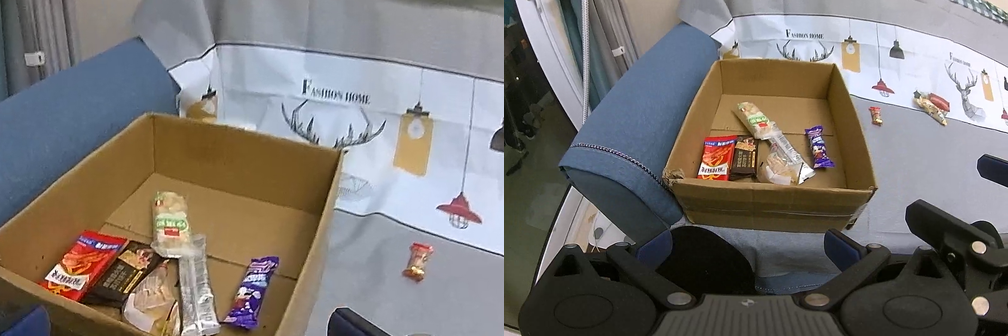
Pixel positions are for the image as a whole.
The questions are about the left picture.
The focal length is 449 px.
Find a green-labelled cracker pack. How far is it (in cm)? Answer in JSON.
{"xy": [171, 223], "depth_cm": 51.9}
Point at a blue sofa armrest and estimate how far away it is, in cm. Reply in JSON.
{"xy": [2, 164], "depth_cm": 48.2}
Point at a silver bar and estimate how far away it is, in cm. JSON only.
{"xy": [198, 295], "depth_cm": 45.5}
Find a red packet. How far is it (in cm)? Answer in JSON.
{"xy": [83, 266], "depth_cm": 48.7}
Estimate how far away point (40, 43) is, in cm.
106.9
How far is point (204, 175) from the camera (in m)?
0.639
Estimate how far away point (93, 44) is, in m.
1.202
